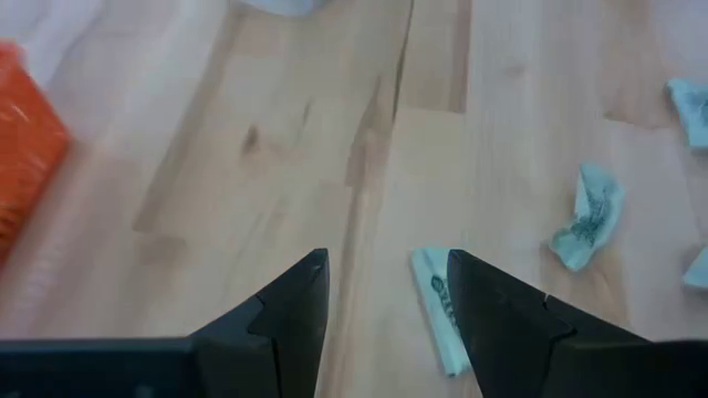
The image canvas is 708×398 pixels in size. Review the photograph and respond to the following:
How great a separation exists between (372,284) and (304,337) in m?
0.11

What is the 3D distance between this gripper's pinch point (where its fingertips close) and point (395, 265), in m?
0.08

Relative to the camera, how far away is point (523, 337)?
0.217ft

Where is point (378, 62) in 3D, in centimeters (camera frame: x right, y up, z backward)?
(1.5, 9.6, -24.5)

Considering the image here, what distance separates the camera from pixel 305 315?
0.247ft

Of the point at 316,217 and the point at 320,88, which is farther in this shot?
the point at 320,88

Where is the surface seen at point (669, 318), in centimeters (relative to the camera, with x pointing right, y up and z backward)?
(15.5, -5.8, -17.6)

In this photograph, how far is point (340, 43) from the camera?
25.2 centimetres

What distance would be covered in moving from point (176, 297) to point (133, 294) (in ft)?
0.07

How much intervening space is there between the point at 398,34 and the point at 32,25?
26.3cm

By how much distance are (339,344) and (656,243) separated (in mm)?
178

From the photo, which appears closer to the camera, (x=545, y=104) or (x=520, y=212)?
(x=520, y=212)

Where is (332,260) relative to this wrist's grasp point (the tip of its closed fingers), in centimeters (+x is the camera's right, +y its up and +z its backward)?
(-2.3, -1.1, -7.7)

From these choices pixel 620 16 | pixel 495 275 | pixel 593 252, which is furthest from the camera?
pixel 620 16

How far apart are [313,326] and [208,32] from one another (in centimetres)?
24.9

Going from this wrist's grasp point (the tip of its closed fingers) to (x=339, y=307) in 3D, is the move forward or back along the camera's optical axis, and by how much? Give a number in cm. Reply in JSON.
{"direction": "forward", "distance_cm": 6.7}

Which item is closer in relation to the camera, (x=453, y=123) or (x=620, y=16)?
(x=453, y=123)

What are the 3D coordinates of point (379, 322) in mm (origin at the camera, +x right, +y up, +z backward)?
(11, -58, -174)

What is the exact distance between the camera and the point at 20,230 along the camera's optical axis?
19.0 cm

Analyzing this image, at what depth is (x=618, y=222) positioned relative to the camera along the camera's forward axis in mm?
197

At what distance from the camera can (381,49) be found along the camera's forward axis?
250 millimetres

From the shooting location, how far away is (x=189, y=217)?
0.643ft

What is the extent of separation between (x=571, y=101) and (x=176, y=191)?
0.826 feet

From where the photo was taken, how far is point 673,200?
0.665 ft

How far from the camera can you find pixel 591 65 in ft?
0.81

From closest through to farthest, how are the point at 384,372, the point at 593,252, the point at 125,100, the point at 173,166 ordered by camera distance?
1. the point at 384,372
2. the point at 593,252
3. the point at 173,166
4. the point at 125,100

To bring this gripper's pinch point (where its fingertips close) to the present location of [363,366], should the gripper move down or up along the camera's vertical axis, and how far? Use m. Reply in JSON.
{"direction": "down", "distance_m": 0.057}
